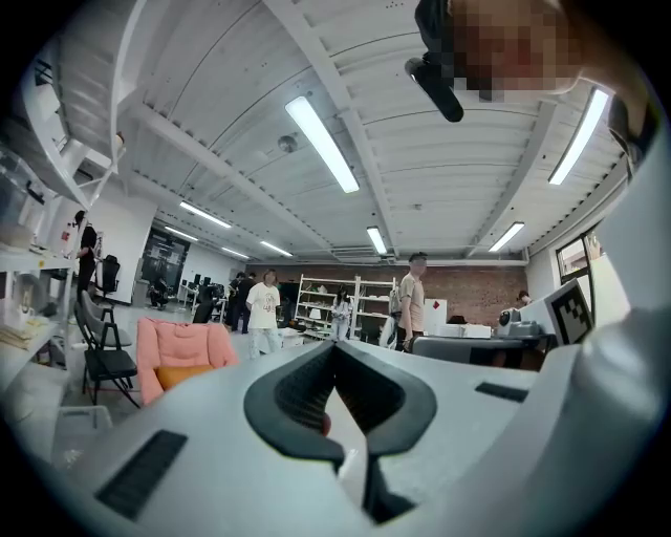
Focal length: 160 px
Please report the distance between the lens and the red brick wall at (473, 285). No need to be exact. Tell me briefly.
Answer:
I'd estimate 3.5m.
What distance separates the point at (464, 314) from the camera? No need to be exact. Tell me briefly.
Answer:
3.4m from the camera.
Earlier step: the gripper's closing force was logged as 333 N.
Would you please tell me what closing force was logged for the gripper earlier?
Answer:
The gripper's closing force was logged as 333 N.
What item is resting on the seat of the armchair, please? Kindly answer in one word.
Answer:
Cushion
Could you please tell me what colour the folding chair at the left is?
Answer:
Black
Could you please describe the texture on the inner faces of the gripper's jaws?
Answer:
Ridged, with fine grooves
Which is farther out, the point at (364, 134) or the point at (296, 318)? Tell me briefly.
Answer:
The point at (296, 318), it's more distant.
